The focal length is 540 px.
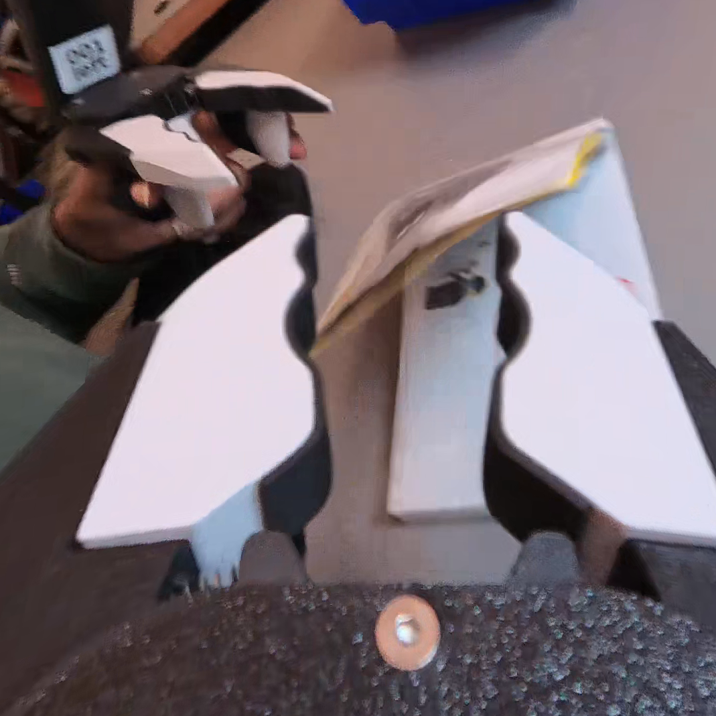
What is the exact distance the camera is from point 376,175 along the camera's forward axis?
0.376 m

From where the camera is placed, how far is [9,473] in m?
0.077

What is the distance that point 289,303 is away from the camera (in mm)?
98

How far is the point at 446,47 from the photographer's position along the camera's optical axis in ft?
1.266

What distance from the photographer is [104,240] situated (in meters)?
0.374

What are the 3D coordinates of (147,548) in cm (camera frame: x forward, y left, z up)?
(6.8, 2.3, -2.0)

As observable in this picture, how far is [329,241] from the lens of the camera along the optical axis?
1.242 ft

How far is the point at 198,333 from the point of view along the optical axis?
9.4cm

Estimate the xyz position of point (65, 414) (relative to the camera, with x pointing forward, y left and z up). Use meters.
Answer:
(0.083, 0.040, -0.006)

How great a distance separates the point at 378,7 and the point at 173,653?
45.7 centimetres

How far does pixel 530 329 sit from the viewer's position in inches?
3.50

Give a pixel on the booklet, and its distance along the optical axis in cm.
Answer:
(441,376), 28.1 cm

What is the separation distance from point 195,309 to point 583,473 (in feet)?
0.223

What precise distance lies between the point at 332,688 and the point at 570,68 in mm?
354

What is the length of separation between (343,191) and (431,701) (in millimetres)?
376
